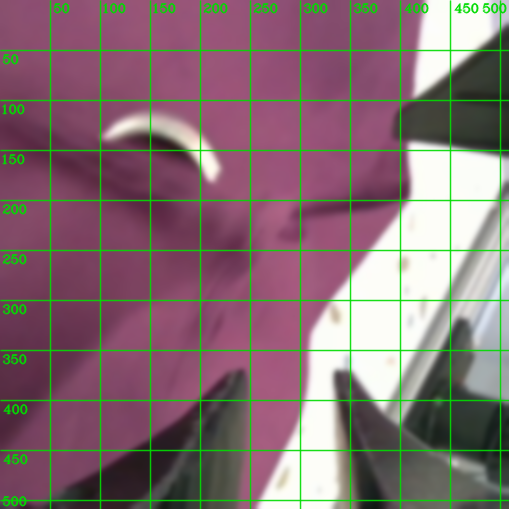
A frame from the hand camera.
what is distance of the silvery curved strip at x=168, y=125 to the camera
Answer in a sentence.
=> Relative to the camera, the silvery curved strip at x=168, y=125 sits at a depth of 22.1 cm.
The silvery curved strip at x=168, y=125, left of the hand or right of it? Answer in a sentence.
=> To reach the silvery curved strip at x=168, y=125, the hand has to go left.
